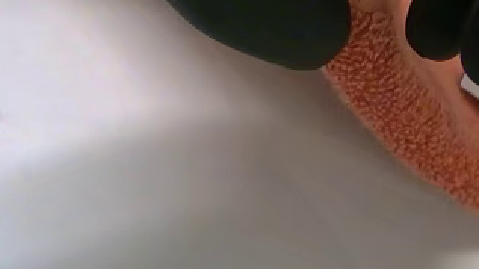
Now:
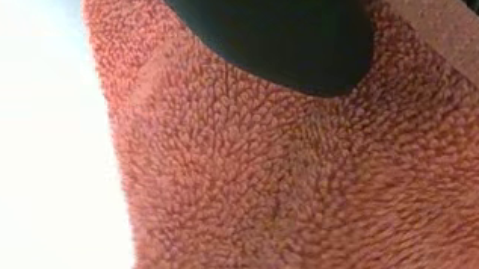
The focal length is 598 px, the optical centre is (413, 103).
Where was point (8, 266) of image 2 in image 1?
out of view
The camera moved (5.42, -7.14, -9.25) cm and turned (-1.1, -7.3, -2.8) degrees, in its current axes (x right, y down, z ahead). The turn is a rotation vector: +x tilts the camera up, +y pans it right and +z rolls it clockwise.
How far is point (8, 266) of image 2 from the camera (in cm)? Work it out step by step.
Match in image 1: out of view, so can't triangulate
Estimated depth ≈ 23.6 cm
